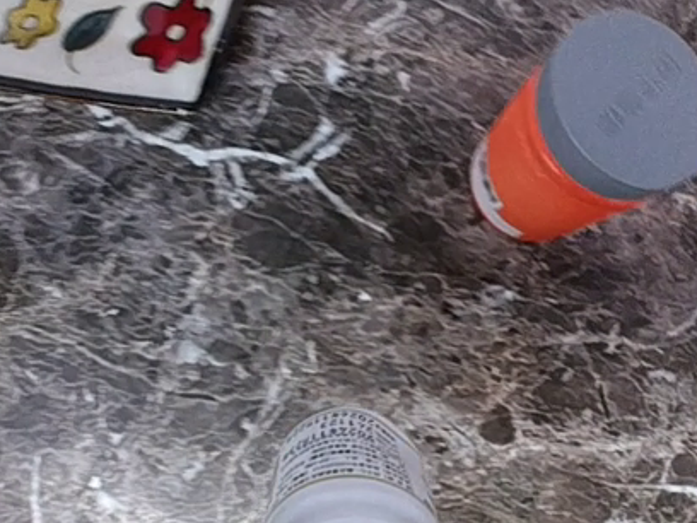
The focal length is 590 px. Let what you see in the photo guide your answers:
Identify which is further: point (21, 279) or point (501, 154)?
point (21, 279)

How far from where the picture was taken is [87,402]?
236 millimetres

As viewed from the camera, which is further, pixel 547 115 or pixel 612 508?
pixel 612 508

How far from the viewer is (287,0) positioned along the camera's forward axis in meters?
0.251

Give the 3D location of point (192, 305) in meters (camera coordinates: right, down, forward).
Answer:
(-0.066, 0.018, 0.240)

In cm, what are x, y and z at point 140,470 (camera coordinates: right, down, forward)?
(-9.0, 9.1, 23.3)

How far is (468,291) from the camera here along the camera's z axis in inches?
9.43

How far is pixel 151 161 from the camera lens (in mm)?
245

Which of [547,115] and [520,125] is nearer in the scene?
[547,115]

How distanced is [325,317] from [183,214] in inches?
2.93

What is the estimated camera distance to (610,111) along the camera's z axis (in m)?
0.135

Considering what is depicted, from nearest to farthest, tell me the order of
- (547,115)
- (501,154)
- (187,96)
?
(547,115)
(501,154)
(187,96)

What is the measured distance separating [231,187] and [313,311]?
63 millimetres

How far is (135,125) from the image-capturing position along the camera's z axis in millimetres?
247

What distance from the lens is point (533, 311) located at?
0.782ft

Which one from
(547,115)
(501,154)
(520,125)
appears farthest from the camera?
(501,154)

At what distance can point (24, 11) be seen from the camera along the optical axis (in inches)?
9.54

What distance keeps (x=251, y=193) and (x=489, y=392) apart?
130 mm

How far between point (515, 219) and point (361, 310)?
73 mm

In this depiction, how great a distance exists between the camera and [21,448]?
234 millimetres

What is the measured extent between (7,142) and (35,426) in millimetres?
135

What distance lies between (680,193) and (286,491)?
0.231 m

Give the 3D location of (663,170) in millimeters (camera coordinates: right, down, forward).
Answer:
(81, -23, 134)
